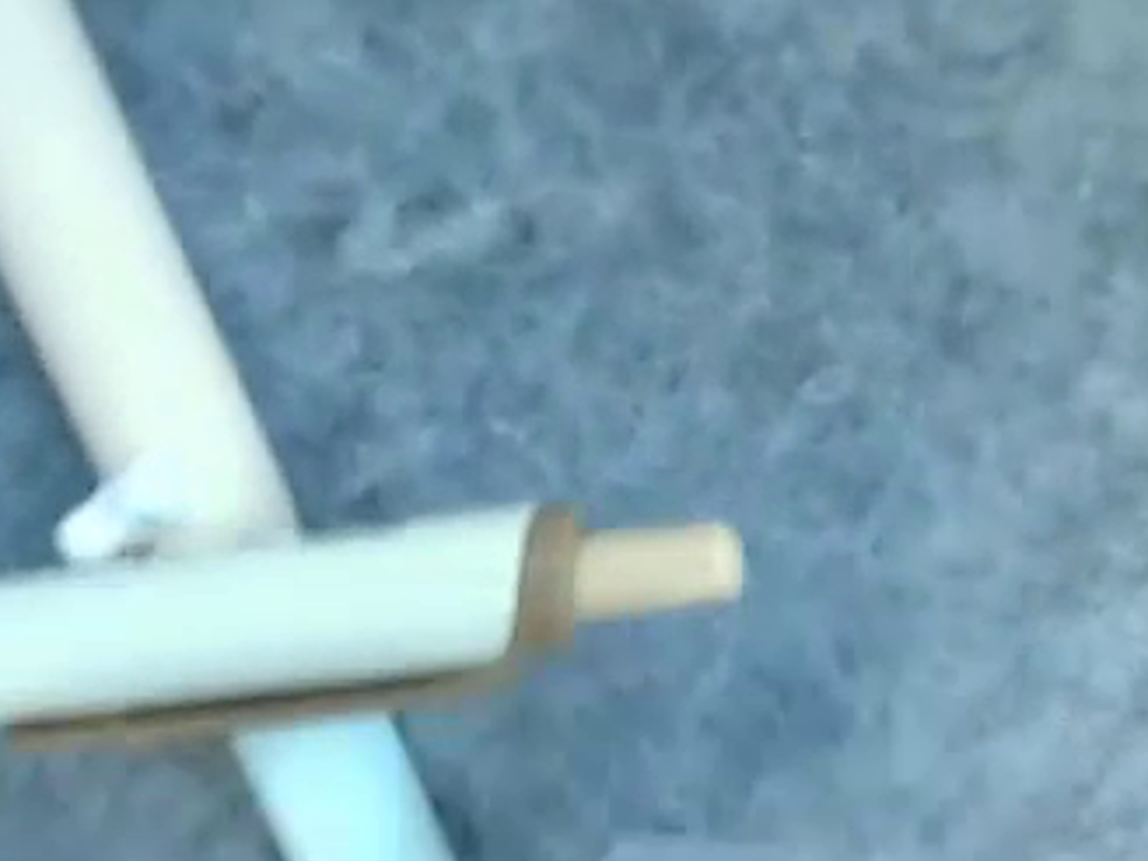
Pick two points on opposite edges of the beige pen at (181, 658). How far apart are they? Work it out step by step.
Physical size: about 1.2 cm
Edges: (169, 563), (191, 726)
Apparent size = sqrt((191 - 169)^2 + (726 - 563)^2) = 164 px
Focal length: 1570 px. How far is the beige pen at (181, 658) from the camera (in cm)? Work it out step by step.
Depth = focal length * physical size / apparent size = 1570 * 1.2 / 164 = 11.5 cm
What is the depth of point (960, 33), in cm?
11.6
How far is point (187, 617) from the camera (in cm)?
11.0
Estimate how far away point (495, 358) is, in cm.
12.3
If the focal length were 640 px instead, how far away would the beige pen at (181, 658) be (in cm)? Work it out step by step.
Depth = focal length * physical size / apparent size = 640 * 1.2 / 164 = 4.7 cm
